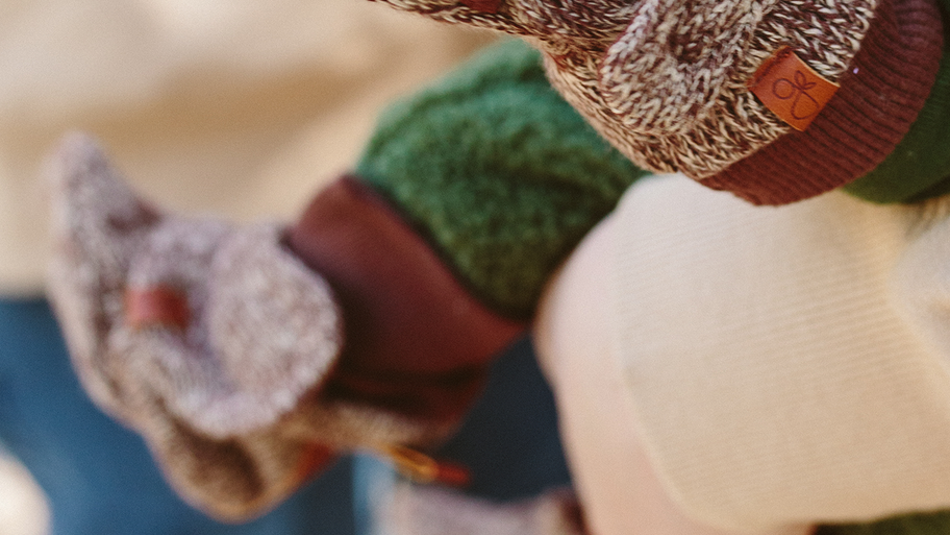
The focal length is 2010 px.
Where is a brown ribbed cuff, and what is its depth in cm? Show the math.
Position in the image: (856, 102)
Opposite edges: (766, 204), (934, 2)
Size in the image = √((934 - 766)² + (204 - 2)²) = 263 px
True size ≈ 4.5 cm
Depth = focal length · true size / size in the image = 2010 · 4.5 / 263 = 34.4 cm
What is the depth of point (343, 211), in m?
0.435
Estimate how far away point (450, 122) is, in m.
0.430
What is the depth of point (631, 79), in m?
0.319
